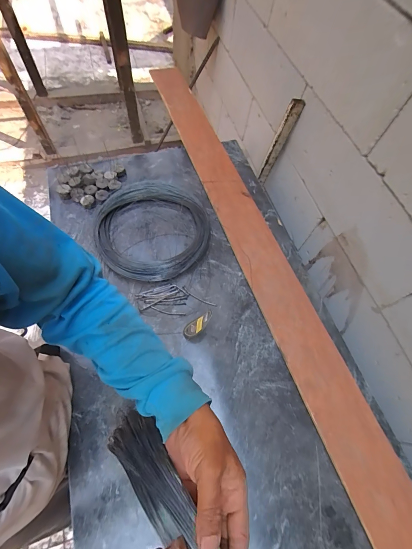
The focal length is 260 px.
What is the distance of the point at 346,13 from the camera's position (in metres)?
0.507

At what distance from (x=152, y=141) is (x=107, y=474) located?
1917 millimetres

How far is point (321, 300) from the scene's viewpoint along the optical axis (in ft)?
2.757

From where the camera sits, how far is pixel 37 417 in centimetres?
33.8

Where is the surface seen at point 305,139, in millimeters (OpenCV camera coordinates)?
(291, -397, 770)

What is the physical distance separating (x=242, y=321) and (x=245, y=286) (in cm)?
9.4

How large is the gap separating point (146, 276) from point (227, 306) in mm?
206

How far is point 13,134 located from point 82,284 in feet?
6.768

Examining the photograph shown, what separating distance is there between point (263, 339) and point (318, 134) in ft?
1.904

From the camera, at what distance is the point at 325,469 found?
49.5 centimetres

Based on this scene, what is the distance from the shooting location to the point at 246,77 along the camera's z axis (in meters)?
0.988

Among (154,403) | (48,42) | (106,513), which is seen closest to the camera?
(154,403)

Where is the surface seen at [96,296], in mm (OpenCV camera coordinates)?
(-140, 28, 338)

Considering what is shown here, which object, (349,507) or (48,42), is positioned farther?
(48,42)

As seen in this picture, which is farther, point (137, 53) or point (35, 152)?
point (137, 53)

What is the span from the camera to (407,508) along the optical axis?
45.5 cm

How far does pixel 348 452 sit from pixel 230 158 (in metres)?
0.818

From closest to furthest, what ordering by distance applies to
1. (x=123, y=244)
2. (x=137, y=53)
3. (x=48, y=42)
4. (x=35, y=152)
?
(x=123, y=244)
(x=35, y=152)
(x=48, y=42)
(x=137, y=53)

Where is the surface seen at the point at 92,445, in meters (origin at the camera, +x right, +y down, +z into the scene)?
(-0.208, 0.315, 0.483)

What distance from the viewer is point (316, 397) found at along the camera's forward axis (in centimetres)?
54.1

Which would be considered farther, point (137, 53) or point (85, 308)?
point (137, 53)

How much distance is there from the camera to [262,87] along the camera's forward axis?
0.925 meters

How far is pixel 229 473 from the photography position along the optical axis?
0.259 m
